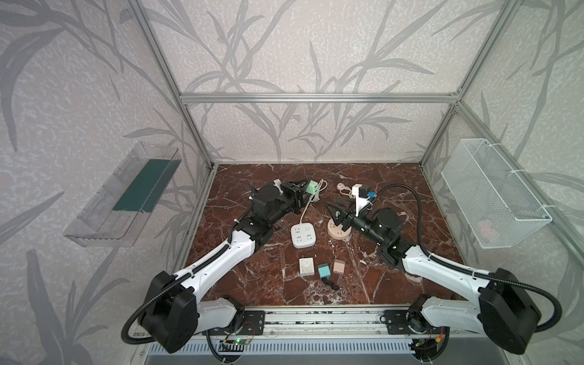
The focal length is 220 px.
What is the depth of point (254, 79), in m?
0.927
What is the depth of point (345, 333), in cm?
74.1
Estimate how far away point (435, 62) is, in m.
0.884
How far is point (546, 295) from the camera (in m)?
0.401
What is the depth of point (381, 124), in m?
1.104
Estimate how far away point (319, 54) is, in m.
0.856
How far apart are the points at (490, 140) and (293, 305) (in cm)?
91.6
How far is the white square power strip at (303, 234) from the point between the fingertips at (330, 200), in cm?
26.5
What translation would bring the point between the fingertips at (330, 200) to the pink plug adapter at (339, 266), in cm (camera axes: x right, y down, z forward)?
4.7, 26.3, 11.5
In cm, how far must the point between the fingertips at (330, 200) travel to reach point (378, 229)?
19.3
